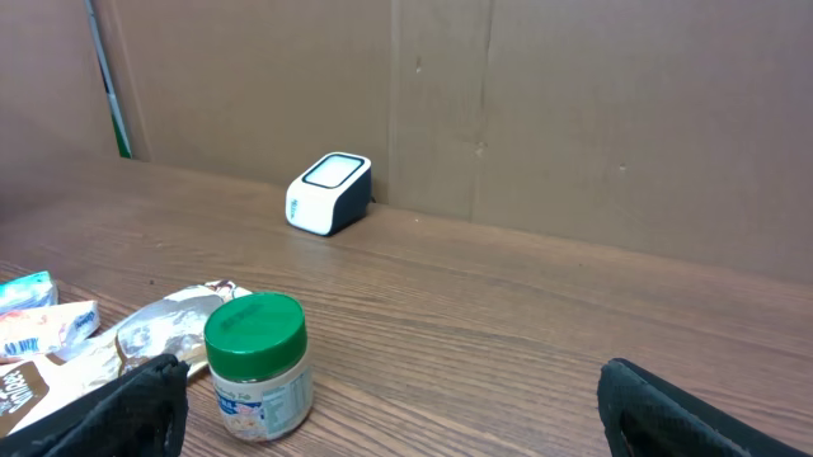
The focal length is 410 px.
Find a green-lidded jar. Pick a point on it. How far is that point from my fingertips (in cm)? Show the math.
Where the fingertips would meet: at (401, 377), depth: about 9.5 cm
Green-lidded jar: at (255, 331), depth: about 26.9 cm
Forward = object depth - fingertip depth = 26.9 - 9.5 = 17.4 cm
Right of the fingertips: about -9.6 cm
Down from the fingertips: about 3.4 cm
Distance = sqrt(forward^2 + right^2 + down^2) = sqrt(17.4^2 + (-9.6)^2 + 3.4^2) = 20.2 cm
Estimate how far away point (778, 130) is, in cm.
45.7
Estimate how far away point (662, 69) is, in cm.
48.1
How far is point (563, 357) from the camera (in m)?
0.37
